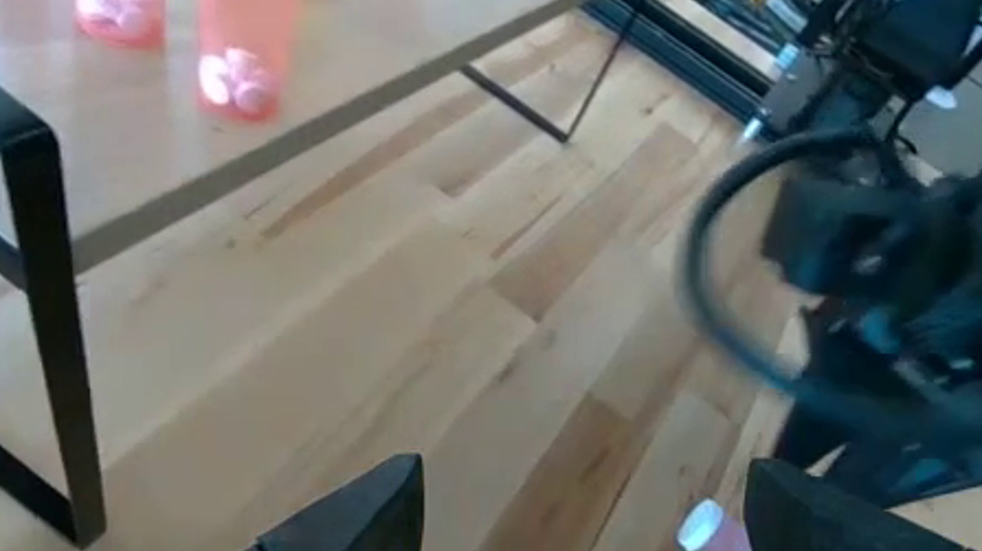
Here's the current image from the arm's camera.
**Question:** How far across, left or right, is the pale red bottle at <126, 18> from the jaws? A rough figure will do. Answer in a sentence.
**Answer:** Laterally, the pale red bottle at <126, 18> lies away from the gripper tips by 0.12 m left.

**Question:** Lining up with the white cap at <701, 523> — what's the left/right and up/down move for the gripper? A rough figure will do. Answer in a sentence.
**Answer:** You point straight at the white cap at <701, 523> after moving 0.07 m right and 0.14 m down.

**Question:** What is the depth gap between the gripper fingertips and the pale red bottle at <126, 18>, along the approach direction only? A rough figure will do. Answer in a sentence.
**Answer:** The along-axis distance from the fingertips to the pale red bottle at <126, 18> works out to 0.11 m.

**Question:** Would the gripper still be short of the white cap at <701, 523> after advancing 0.4 m in the direction it points? Write 1 for yes and 0 for no.
**Answer:** 0

